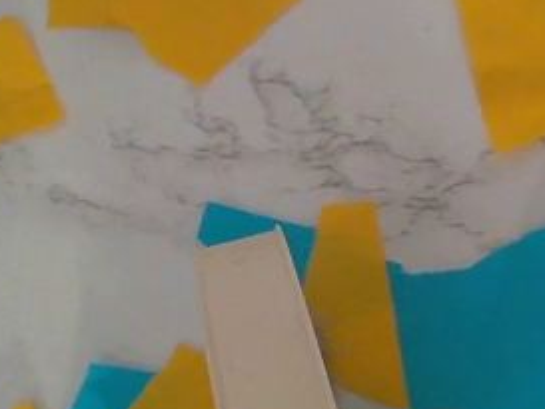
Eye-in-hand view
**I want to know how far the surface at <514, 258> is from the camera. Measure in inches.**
10.0 in

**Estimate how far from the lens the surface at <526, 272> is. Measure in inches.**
9.9 in

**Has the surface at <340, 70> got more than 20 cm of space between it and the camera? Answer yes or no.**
yes

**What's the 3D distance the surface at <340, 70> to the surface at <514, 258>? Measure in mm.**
91 mm

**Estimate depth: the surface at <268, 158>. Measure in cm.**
27.6 cm

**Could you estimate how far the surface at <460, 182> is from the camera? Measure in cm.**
26.4 cm

